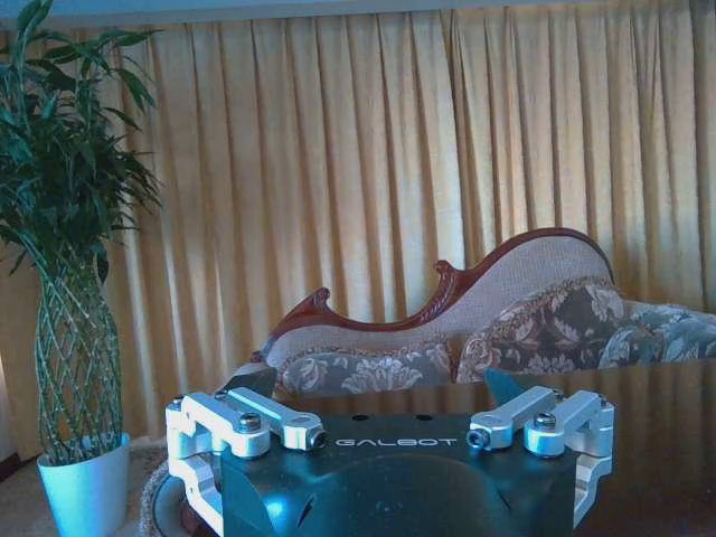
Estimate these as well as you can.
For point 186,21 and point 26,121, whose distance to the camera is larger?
point 186,21

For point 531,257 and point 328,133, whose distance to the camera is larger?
point 328,133

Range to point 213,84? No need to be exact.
2.4 m

